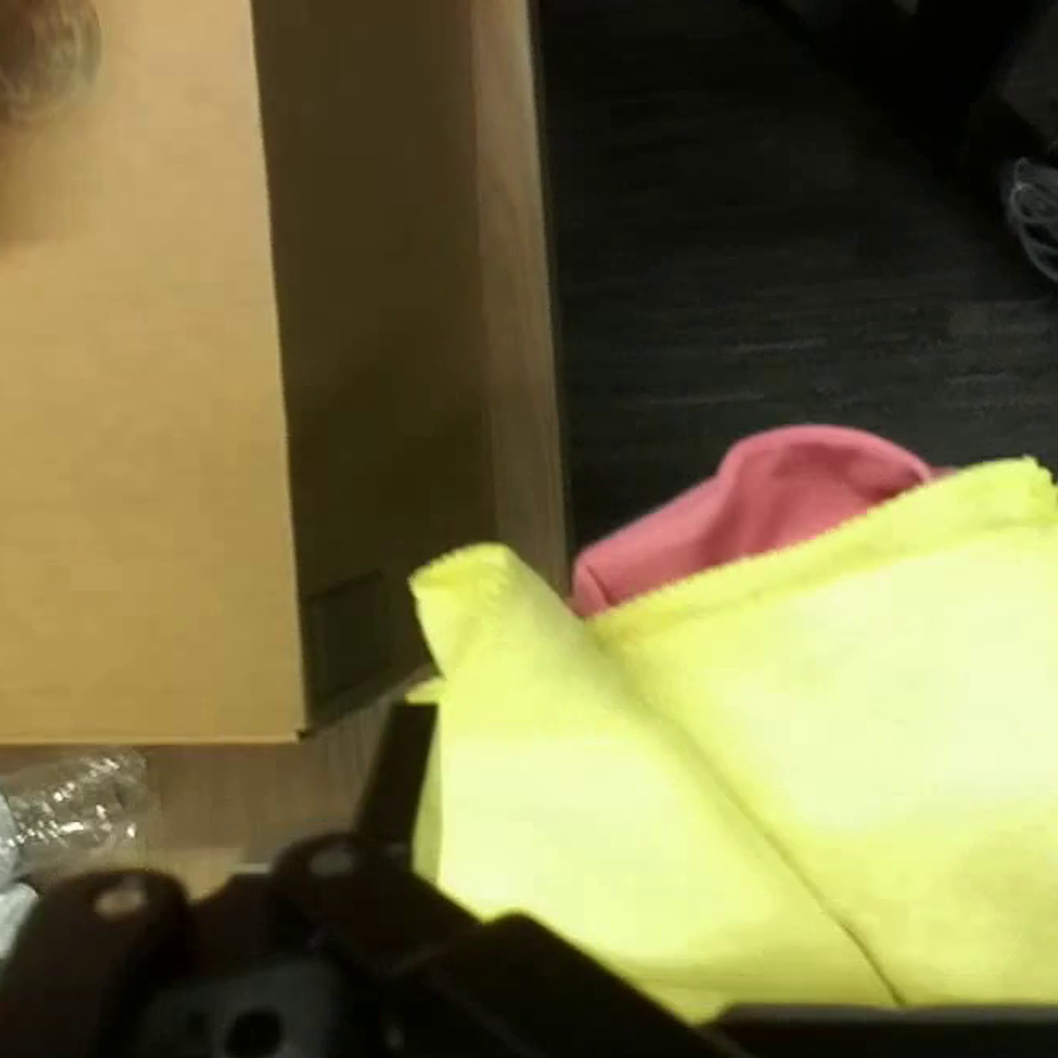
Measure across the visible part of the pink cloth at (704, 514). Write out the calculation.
Physical span ≈ 7.1 cm
Opposite edges: (575, 562), (898, 444)
Span in pixels = √((898 − 575)² + (562 − 444)²) = 344 px
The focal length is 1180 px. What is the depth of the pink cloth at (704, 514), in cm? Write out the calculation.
Distance = focal length × physical span / span in pixels = 1180 × 7.1 / 344 = 24.4 cm
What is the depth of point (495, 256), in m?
0.619
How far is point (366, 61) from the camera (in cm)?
45.6
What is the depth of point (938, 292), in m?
1.252
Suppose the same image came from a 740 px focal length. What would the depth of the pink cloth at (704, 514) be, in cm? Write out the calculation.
Distance = focal length × physical span / span in pixels = 740 × 7.1 / 344 = 15.3 cm
